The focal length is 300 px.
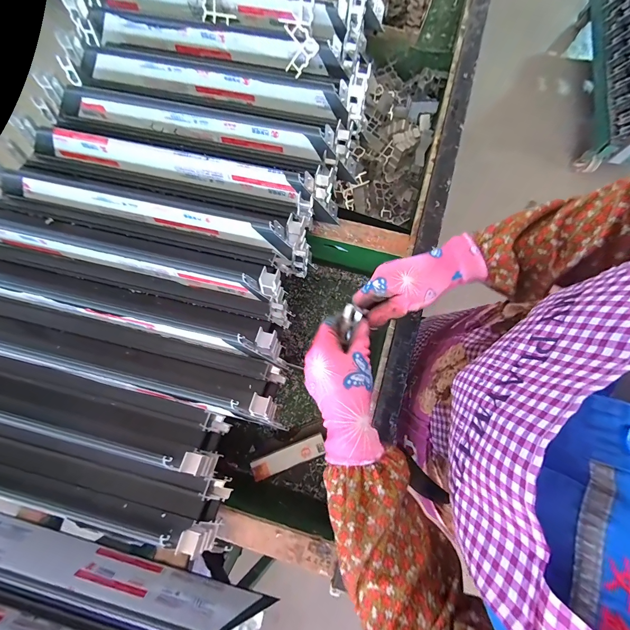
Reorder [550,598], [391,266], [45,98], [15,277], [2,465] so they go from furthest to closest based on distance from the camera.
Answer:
[45,98]
[15,277]
[2,465]
[391,266]
[550,598]

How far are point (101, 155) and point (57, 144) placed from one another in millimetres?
69

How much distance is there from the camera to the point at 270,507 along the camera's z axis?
1.599 feet

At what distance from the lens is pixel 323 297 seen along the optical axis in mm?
644

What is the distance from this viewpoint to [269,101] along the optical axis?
1.637 feet

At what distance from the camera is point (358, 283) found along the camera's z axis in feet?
2.119

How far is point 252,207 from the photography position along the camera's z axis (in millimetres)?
467

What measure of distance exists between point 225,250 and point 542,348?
0.406 m

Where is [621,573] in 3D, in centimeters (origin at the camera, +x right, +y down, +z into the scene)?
(13.6, 11.4, 13.1)

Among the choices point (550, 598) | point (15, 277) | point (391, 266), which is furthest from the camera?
point (15, 277)

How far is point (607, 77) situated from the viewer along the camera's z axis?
1312 mm

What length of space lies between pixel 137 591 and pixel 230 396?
0.980 ft

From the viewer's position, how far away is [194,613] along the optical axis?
1.296ft

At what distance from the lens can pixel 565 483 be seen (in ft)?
0.524

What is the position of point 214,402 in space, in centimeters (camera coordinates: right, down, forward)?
(-12.7, 11.1, 37.5)

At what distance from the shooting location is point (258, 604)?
425mm

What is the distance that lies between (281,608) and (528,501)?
175.9 centimetres

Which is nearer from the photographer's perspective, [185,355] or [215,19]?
[185,355]

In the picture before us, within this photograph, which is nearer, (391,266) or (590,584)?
(590,584)

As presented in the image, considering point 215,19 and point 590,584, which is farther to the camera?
point 215,19

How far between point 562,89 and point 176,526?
2.309 m

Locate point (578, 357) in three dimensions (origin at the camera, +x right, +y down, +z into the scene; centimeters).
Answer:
(15.8, 2.6, 17.7)

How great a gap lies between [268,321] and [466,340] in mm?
272
